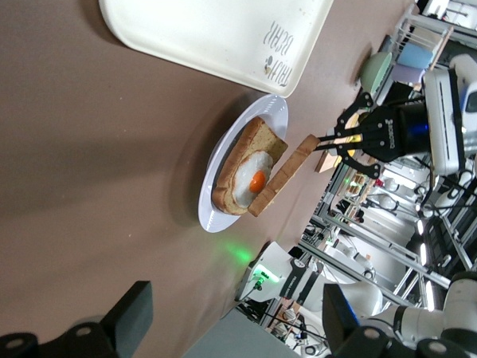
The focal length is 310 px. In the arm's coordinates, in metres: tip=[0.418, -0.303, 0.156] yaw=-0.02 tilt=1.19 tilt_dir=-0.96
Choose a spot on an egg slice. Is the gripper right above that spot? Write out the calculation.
Egg slice: pixel (253, 171)
Where the gripper would land: (50, 171)
Error right in the picture ≈ 0.196 m
Error up in the picture ≈ -0.176 m
Picture right, in the arm's axes = (cos(yaw), sin(yaw)) = (cos(-0.02), sin(-0.02)) = (1.000, -0.020)
Picture up, in the arm's axes = (-sin(yaw), cos(yaw)) = (0.020, 1.000)
Move = error right * picture right + error up * picture up = 0.196 * (1.000, -0.020) + (-0.176) * (0.020, 1.000) = (0.192, -0.180) m
New position = tip + move = (0.418, -0.303) + (0.192, -0.180) = (0.610, -0.483) m
Distance to move = sqrt(0.192^2 + (-0.180)^2) = 0.263 m
Lined up (within 0.02 m)? 0.263 >= 0.02, so no
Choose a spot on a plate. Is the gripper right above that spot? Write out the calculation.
Plate: pixel (269, 108)
Where the gripper would land: (50, 171)
Error right in the picture ≈ 0.254 m
Error up in the picture ≈ -0.107 m (measured in the arm's xy plane; from this camera angle, the point appears above the landing spot)
Picture right, in the arm's axes = (cos(yaw), sin(yaw)) = (cos(-0.02), sin(-0.02)) = (1.000, -0.020)
Picture up, in the arm's axes = (-sin(yaw), cos(yaw)) = (0.020, 1.000)
Move = error right * picture right + error up * picture up = 0.254 * (1.000, -0.020) + (-0.107) * (0.020, 1.000) = (0.252, -0.112) m
New position = tip + move = (0.418, -0.303) + (0.252, -0.112) = (0.670, -0.415) m
Distance to move = sqrt(0.252^2 + (-0.112)^2) = 0.276 m
Lined up (within 0.02 m)? 0.276 >= 0.02, so no
